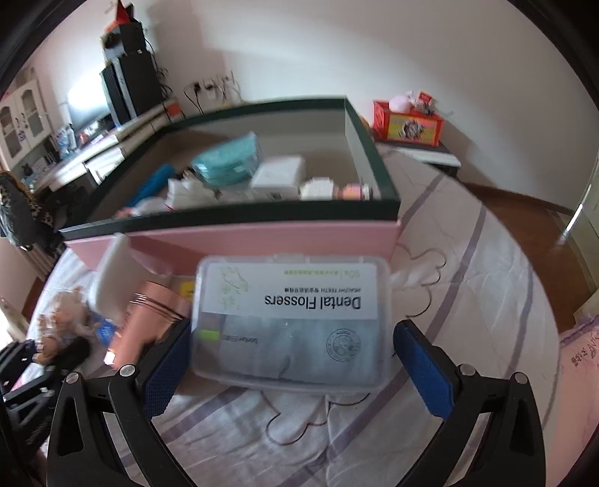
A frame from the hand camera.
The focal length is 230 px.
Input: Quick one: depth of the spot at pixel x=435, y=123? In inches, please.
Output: 32.4 inches
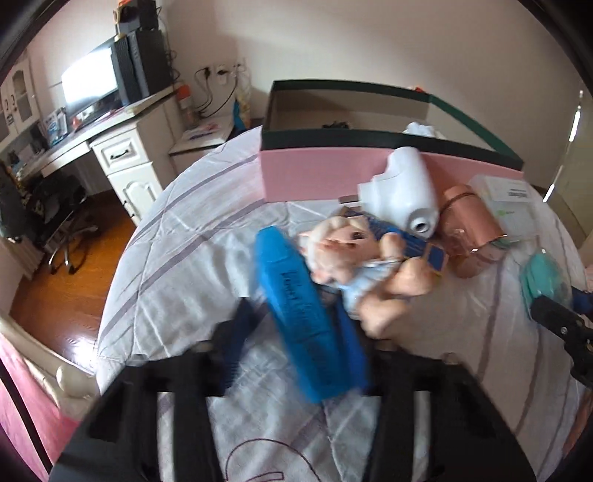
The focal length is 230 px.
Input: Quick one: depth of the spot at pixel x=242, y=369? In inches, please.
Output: 3.8 inches
